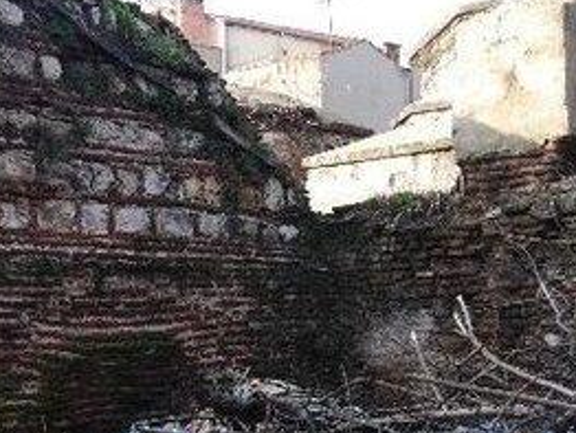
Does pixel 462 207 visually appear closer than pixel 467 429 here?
No

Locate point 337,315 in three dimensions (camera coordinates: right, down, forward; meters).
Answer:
(0.37, 0.73, 8.29)

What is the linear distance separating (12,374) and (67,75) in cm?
184

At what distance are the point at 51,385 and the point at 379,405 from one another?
83.2 inches

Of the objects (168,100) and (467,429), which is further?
(168,100)

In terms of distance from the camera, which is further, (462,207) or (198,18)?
(198,18)

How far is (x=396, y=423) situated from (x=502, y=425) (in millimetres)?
410

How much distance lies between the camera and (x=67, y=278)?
6600 mm

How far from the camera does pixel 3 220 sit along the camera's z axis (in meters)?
6.32

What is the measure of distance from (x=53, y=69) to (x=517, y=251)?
3255mm

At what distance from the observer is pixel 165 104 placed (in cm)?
736

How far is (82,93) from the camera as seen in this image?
22.5 feet

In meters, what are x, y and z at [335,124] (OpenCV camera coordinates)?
(0.72, -1.40, 17.41)

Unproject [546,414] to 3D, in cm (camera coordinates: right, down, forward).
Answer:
(100, 77, 434)

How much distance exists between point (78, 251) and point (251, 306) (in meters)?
1.53

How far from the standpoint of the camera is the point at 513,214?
770 centimetres

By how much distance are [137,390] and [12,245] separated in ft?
4.05

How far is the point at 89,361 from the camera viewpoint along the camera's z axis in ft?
21.8

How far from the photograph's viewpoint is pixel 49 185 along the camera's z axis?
21.6 ft

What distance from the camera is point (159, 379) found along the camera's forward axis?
23.1 feet

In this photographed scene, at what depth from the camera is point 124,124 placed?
708cm

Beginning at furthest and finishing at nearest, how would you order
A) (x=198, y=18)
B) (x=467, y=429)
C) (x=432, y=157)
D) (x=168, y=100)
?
(x=198, y=18), (x=432, y=157), (x=168, y=100), (x=467, y=429)

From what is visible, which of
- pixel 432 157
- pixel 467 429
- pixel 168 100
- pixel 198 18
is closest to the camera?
pixel 467 429
